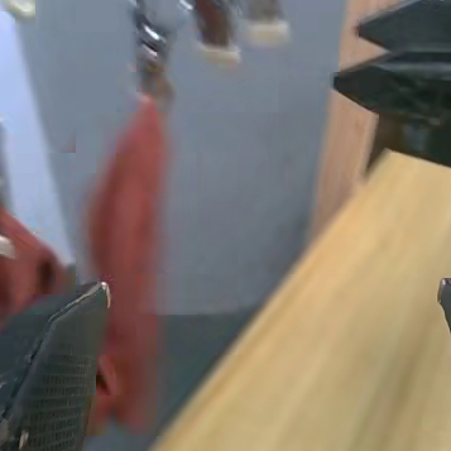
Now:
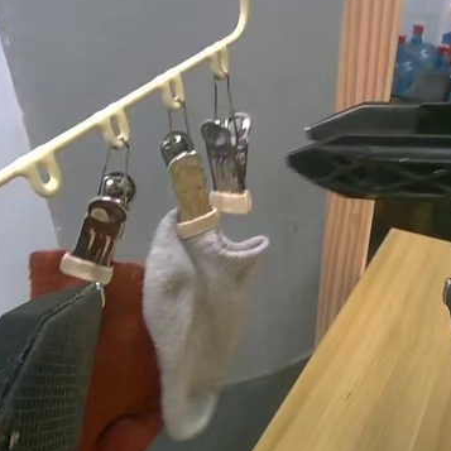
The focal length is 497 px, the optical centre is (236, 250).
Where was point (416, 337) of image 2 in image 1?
[401, 245]
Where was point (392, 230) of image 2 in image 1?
[388, 152]
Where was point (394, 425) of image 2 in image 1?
[376, 318]
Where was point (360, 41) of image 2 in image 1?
out of view
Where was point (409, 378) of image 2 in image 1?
[392, 280]
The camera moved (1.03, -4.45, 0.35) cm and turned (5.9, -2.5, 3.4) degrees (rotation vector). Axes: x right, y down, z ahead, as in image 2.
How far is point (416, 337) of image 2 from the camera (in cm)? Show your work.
Match in image 1: (401, 245)
Lens distortion: small
Without the rotation = (401, 245) rotated by (-5.9, 2.5, -3.4) degrees = (427, 286)
Disparity in y = 286 − 337 = -51 px
Pixels from centre = 286 − 250 = 36 px
Depth = (focal length × move down − pixels from centre × move ahead) ÷ disparity = (497 × (-4.45) − 36 × 0.35) ÷ (-51) = (-2211.65 − 12.6) ÷ (-51) = -2224.25 ÷ (-51) = 43.6 cm
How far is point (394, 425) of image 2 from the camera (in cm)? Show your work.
Match in image 1: (376, 318)
Lens distortion: small
Without the rotation = (376, 318) rotated by (-5.9, 2.5, -3.4) degrees = (408, 363)
Disparity in y = 363 − 425 = -62 px
Pixels from centre = 363 − 250 = 113 px
Depth = (focal length × move down − pixels from centre × move ahead) ÷ disparity = (497 × (-4.45) − 113 × 0.35) ÷ (-62) = (-2211.65 − 39.55) ÷ (-62) = -2251.2 ÷ (-62) = 36.3 cm
